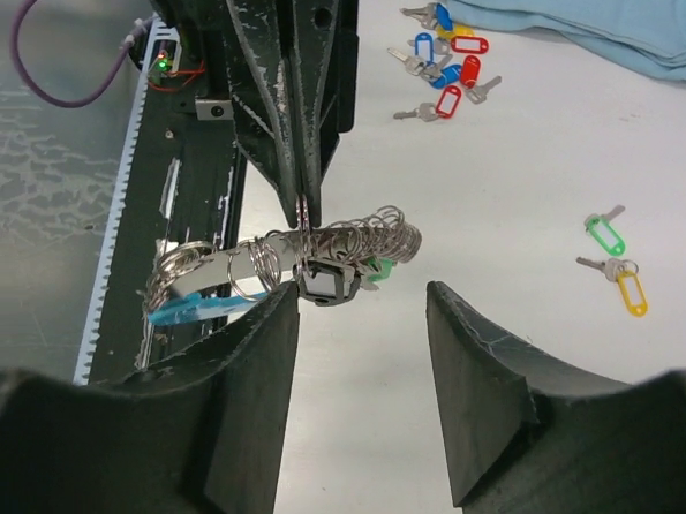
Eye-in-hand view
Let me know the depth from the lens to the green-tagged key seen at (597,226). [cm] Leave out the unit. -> 49.4
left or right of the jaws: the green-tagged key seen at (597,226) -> right
